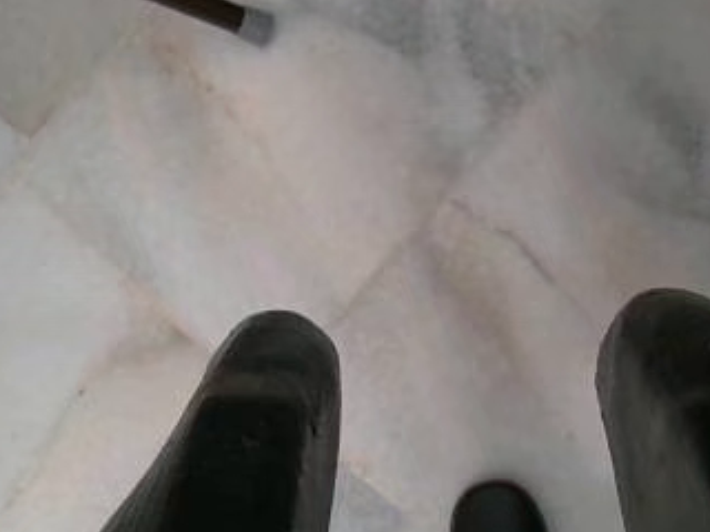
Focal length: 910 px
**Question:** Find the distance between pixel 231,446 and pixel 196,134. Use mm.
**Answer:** Around 654 mm.

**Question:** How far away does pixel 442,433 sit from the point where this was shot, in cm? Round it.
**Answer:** Around 65 cm.

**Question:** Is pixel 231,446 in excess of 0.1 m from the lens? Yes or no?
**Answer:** No.

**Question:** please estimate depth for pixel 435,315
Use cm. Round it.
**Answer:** Around 67 cm.

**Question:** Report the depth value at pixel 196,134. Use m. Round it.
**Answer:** Around 0.70 m.

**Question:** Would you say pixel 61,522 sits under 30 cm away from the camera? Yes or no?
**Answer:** No.

